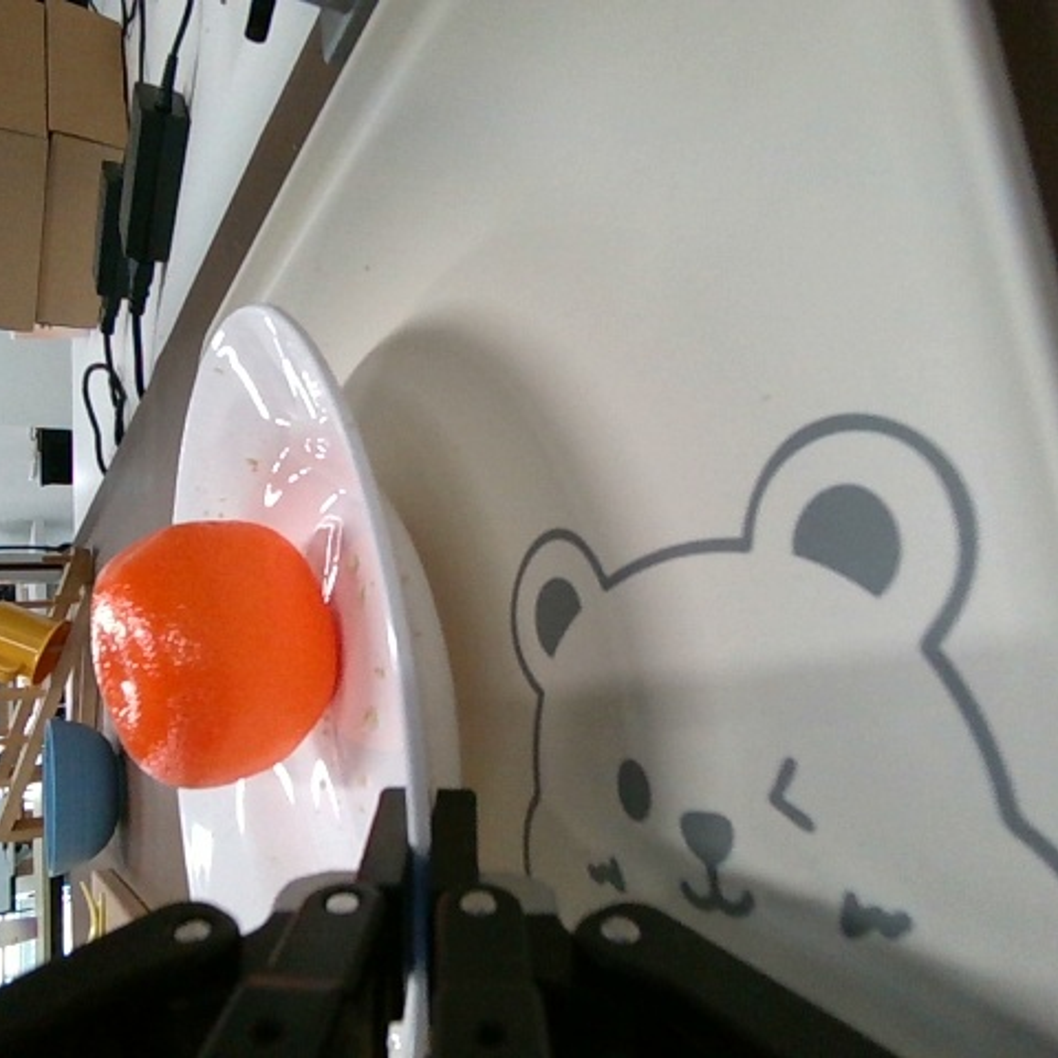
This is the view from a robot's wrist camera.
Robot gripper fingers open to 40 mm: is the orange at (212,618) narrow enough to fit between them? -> No.
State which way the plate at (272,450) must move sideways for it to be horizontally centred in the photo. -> Right.
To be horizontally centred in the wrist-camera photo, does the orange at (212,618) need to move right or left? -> Right.
